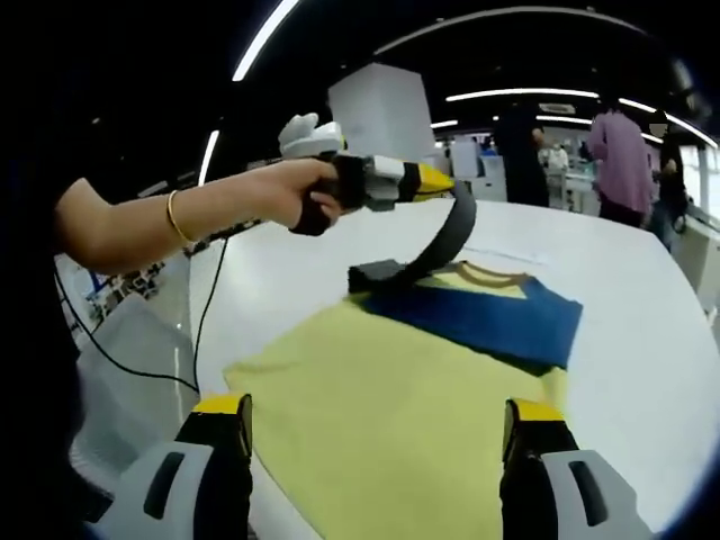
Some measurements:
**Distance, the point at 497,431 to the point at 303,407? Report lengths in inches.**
7.4 inches

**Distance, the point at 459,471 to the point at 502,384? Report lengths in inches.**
3.9 inches

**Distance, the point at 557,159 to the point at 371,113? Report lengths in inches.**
175.3 inches

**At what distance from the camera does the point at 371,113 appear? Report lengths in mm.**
2479 millimeters

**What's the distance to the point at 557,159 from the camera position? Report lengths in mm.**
3628 millimeters

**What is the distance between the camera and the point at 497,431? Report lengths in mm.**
156 millimeters

